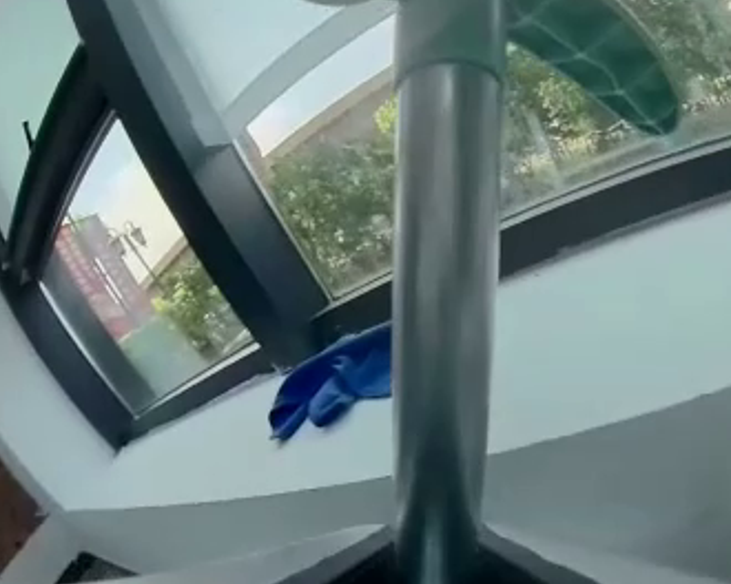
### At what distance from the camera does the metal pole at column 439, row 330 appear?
6.1 cm

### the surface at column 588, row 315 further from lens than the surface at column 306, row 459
nope

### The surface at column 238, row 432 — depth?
40.7 cm

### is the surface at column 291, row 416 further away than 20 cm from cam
yep

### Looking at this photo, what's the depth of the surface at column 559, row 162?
40.0 cm

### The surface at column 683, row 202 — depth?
29.1 cm

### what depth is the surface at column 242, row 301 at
49.4 cm

